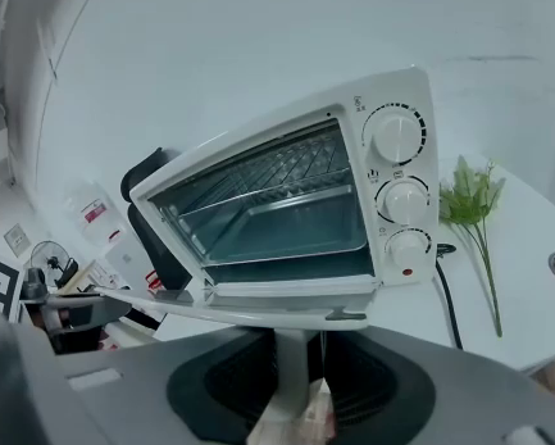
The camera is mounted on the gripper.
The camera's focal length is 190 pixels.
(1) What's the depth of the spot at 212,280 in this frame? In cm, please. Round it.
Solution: 39 centimeters.
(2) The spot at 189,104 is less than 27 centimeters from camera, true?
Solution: No.
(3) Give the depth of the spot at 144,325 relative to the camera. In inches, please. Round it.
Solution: 32 inches.
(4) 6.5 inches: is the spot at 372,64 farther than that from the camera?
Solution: Yes.
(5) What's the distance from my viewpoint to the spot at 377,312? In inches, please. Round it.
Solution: 9 inches.
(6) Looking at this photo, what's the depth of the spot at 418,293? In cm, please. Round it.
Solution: 22 centimeters.
